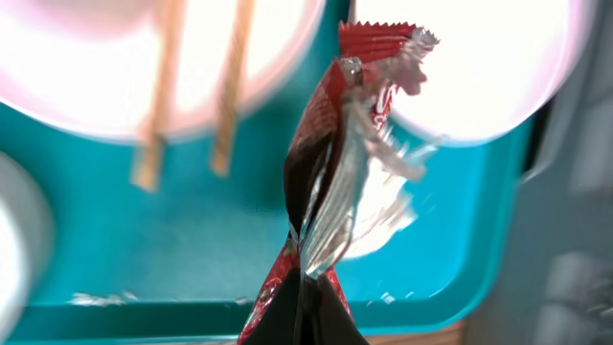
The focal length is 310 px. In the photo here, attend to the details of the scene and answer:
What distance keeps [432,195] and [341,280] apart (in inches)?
3.24

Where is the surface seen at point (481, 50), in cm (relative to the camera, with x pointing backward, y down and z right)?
(-18.0, -7.2, 10.2)

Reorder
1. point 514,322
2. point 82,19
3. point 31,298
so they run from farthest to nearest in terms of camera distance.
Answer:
point 514,322 → point 31,298 → point 82,19

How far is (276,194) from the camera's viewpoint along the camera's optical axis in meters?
0.186

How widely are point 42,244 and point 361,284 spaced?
0.609 feet

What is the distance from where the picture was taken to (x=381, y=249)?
0.678ft

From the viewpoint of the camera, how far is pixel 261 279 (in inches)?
7.65

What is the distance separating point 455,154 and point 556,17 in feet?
0.285

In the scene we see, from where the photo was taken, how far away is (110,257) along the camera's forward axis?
0.174 m

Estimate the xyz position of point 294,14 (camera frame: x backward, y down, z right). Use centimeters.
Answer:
(-16.5, -8.5, -0.7)

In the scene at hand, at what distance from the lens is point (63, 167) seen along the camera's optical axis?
161 millimetres

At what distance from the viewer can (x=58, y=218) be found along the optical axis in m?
0.165

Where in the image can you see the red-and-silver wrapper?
[337, 172]

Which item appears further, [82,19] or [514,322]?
[514,322]

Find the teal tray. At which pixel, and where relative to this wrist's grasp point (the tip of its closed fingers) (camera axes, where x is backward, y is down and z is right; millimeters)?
[144, 239], offset (-81, 3, -92)

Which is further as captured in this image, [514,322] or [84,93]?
[514,322]

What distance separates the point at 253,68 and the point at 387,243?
13.7 cm

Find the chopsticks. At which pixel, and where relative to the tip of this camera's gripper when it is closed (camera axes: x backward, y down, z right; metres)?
(164, 86), offset (-0.065, -0.079, -0.073)

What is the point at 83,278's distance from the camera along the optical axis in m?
0.173

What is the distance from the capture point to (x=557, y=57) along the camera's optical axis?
15.6 centimetres
